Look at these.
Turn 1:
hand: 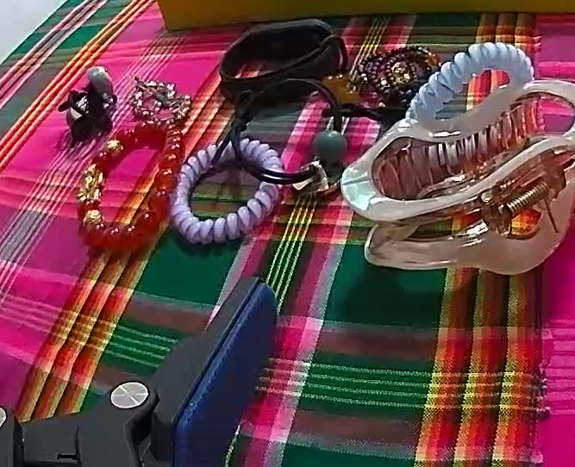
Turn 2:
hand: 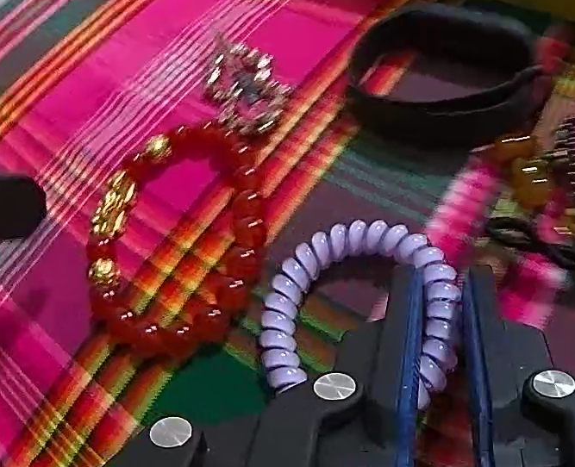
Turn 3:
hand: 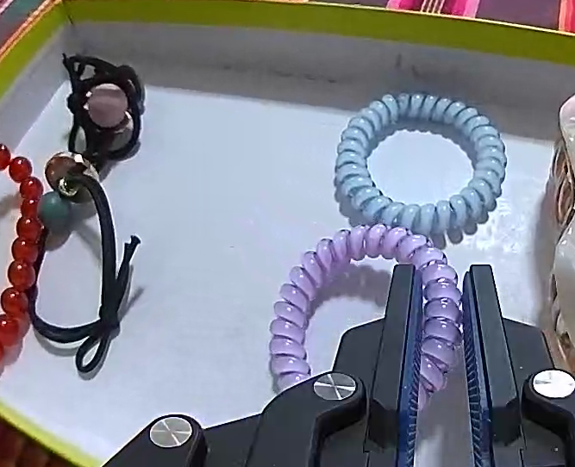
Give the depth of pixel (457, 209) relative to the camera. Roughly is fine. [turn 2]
Somewhere near 14 centimetres.
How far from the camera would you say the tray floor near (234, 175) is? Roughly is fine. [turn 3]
Maybe 18 centimetres.
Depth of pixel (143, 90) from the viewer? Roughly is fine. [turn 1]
The camera is 28 centimetres from pixel (143, 90).
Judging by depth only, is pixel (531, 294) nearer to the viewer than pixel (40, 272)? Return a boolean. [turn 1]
True
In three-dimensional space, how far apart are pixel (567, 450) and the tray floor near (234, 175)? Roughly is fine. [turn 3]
14 centimetres or so.
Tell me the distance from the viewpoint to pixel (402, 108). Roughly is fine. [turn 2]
About 15 centimetres from the camera.
